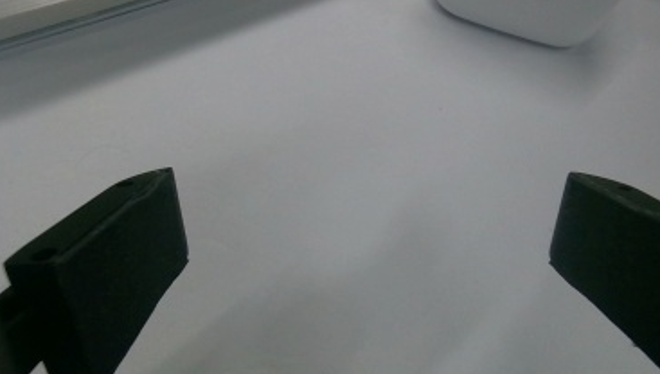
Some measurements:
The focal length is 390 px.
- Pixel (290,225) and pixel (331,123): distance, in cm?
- Straight line: 5.9 cm.
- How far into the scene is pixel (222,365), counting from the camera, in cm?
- Looks like 11.8 cm.
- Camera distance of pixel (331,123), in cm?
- Around 18.4 cm.
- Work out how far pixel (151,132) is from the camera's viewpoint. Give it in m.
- The depth is 0.168 m.
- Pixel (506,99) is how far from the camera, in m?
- Approximately 0.208 m.
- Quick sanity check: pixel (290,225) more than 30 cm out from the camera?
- No.
